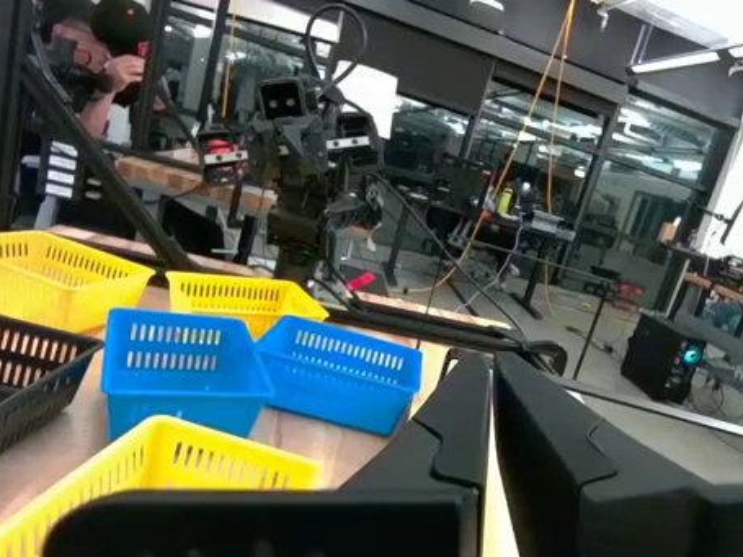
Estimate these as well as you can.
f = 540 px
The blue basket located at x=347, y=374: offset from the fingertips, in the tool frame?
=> Left by 99 mm; down by 173 mm; forward by 311 mm.
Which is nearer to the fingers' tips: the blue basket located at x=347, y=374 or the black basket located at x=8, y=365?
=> The blue basket.
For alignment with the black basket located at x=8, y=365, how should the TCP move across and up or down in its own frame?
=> Left by 334 mm; down by 132 mm.
